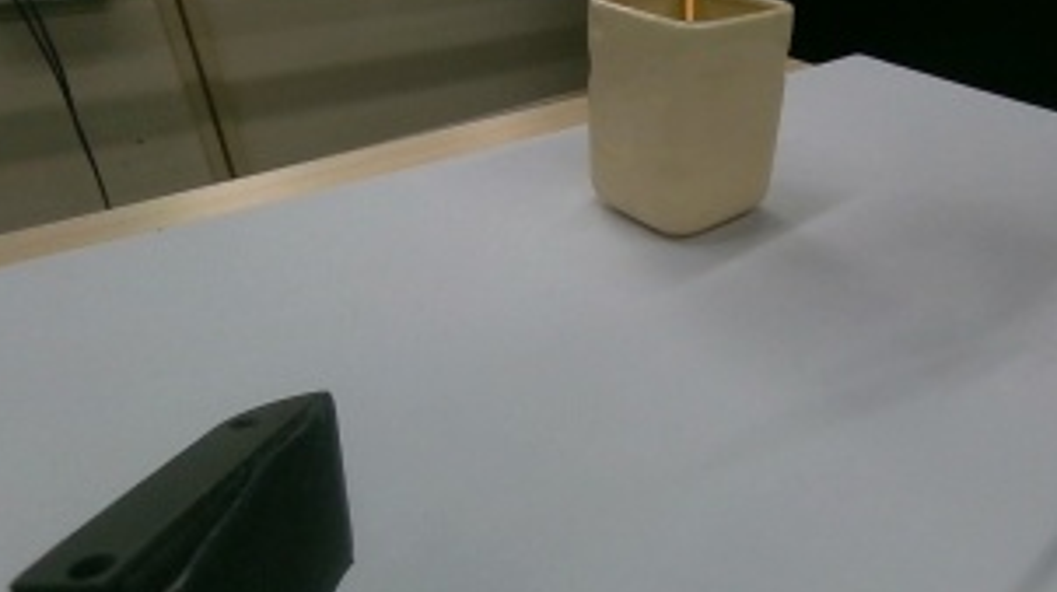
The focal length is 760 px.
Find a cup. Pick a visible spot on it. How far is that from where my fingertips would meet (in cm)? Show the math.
Where the fingertips would meet: pixel (696, 418), depth ≈ 11.4 cm
Cup: pixel (691, 103), depth ≈ 35.8 cm
Forward = object depth - fingertip depth = 35.8 - 11.4 = 24.4 cm
Right of the fingertips ≈ 1.9 cm
Down from the fingertips ≈ -13.2 cm
Distance = √(forward² + right² + down²) = √(24.4² + 1.9² + (-13.2)²) = 27.8 cm
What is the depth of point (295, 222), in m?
0.410
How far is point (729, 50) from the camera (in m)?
0.351
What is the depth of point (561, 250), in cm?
39.6
